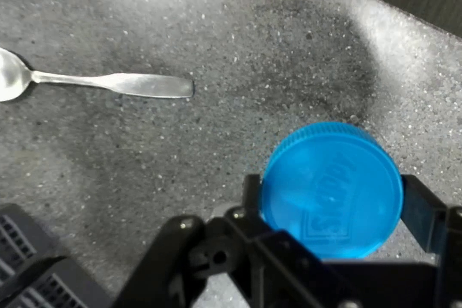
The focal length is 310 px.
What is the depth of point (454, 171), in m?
0.241
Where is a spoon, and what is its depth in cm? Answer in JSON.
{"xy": [139, 84], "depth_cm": 22.4}
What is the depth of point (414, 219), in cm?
14.2
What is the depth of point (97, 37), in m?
0.217
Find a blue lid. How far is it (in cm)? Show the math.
Pixel: (332, 186)
Edges: (275, 149), (392, 231)
Size in the image = sqrt((392 - 275)^2 + (231 - 149)^2) = 143 px
Physical size: about 6.9 cm
Distance from the camera = focal length * physical size / size in the image = 310 * 6.9 / 143 = 15.0 cm
